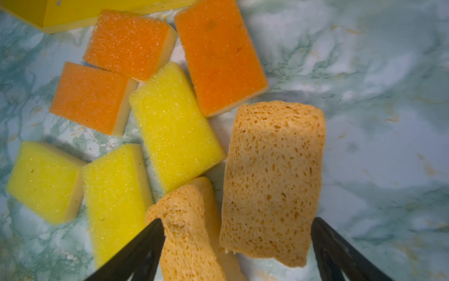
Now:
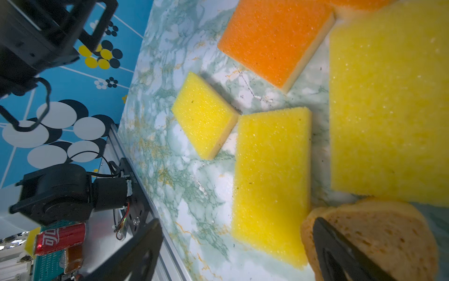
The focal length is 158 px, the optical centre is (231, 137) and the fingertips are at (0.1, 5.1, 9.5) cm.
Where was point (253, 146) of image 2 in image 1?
[98, 188]
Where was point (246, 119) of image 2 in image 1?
[89, 167]
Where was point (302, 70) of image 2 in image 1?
[128, 117]
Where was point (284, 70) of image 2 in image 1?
[107, 121]
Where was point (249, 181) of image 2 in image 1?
[101, 218]
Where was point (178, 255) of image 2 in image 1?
out of view
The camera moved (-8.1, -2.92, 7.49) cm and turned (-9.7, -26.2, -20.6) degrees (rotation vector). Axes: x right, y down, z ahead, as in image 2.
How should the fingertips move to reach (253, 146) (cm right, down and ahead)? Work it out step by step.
Same point in image 1: (98, 188)
Lens distortion: small
With the camera's turn undone = (98, 188) rotated by (9.7, 26.2, 20.6) degrees = (189, 125)
Parallax in x = 189 − 253 = -64 px
Pixels from centre = 189 − 231 = -42 px
Depth = (focal length × move right − pixels from centre × move ahead) ÷ parallax = (158 × (-8.1) − (-42) × 7.49) ÷ (-64) = (-1279.8 − (-314.58)) ÷ (-64) = -965.22 ÷ (-64) = 15.1 cm
Right of the camera = (x − centre x) × depth ÷ focal length = (253 − 231) × 15.1 ÷ 158 = 2.1 cm
Down from the camera = (y − centre y) × depth ÷ focal length = (146 − 137) × 15.1 ÷ 158 = 0.9 cm
Offset = (right, down, depth) − fingertips = (2.1, 0.9, 15.1) − (0.1, 5.1, 9.5) = (2.0, -4.2, 5.6) cm
Between the fingers? no
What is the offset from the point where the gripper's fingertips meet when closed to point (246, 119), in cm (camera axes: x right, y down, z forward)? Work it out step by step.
Same point in image 1: (89, 167)
Lens distortion: small
With the camera's turn undone = (89, 167) rotated by (9.7, 26.2, 20.6) degrees = (188, 107)
Parallax in x = 188 − 246 = -58 px
Pixels from centre = 188 − 231 = -43 px
Depth = (focal length × move right − pixels from centre × move ahead) ÷ parallax = (158 × (-8.1) − (-43) × 7.49) ÷ (-58) = (-1279.8 − (-322.07)) ÷ (-58) = -957.73 ÷ (-58) = 16.5 cm
Right of the camera = (x − centre x) × depth ÷ focal length = (246 − 231) × 16.5 ÷ 158 = 1.6 cm
Down from the camera = (y − centre y) × depth ÷ focal length = (119 − 137) × 16.5 ÷ 158 = -1.9 cm
Offset = (right, down, depth) − fingertips = (1.6, -1.9, 16.5) − (0.1, 5.1, 9.5) = (1.5, -7.0, 7.0) cm
Between the fingers? no
